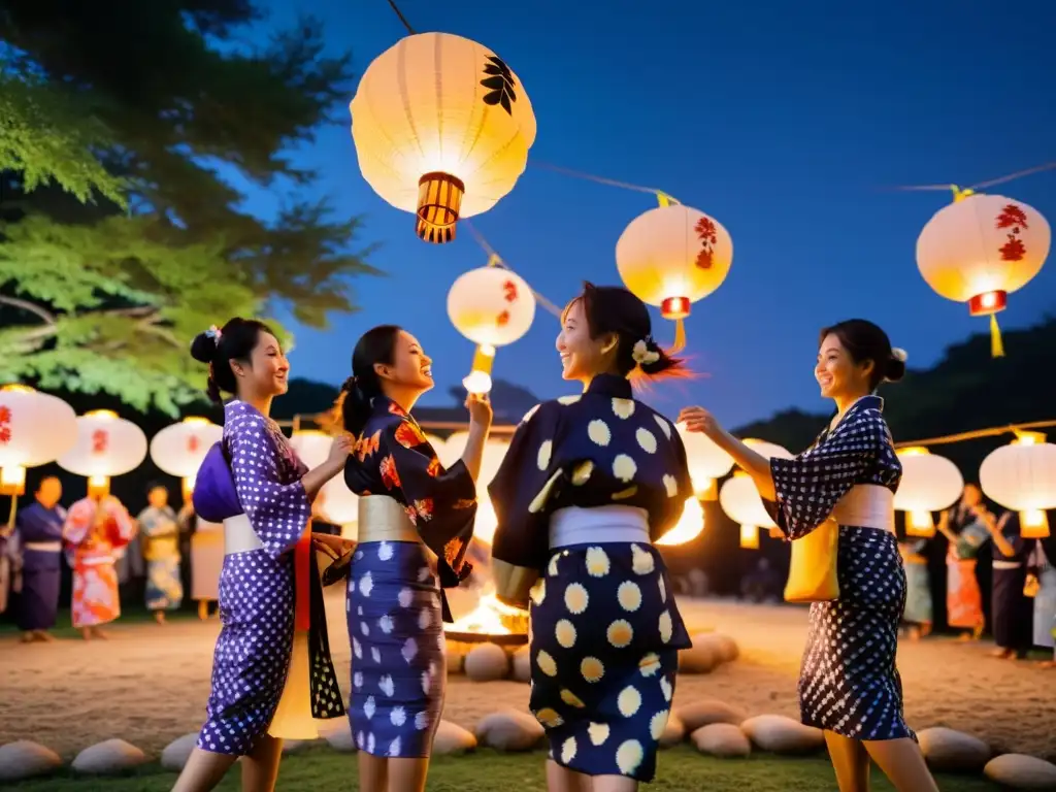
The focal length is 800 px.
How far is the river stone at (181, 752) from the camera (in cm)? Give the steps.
Opposite edges: (191, 732), (170, 770)
Physical size ≈ 22.1 cm
Size in pixels = √((191 - 170)² + (770 - 732)²) = 43 px
Depth = focal length × physical size / size in pixels = 800 × 22.1 / 43 = 411.2 cm
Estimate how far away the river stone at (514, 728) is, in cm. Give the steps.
Opposite edges: (475, 731), (544, 731)
Physical size ≈ 38.6 cm
Size in pixels = 544 - 475 = 69 px
Depth = focal length × physical size / size in pixels = 800 × 38.6 / 69 = 447.5 cm
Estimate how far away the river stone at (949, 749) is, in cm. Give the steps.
Opposite edges: (920, 748), (990, 748)
Physical size ≈ 36.3 cm
Size in pixels = 990 - 920 = 70 px
Depth = focal length × physical size / size in pixels = 800 × 36.3 / 70 = 414.9 cm
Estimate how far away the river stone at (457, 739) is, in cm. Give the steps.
Opposite edges: (434, 741), (477, 741)
Physical size ≈ 23.8 cm
Size in pixels = 477 - 434 = 43 px
Depth = focal length × physical size / size in pixels = 800 × 23.8 / 43 = 442.8 cm
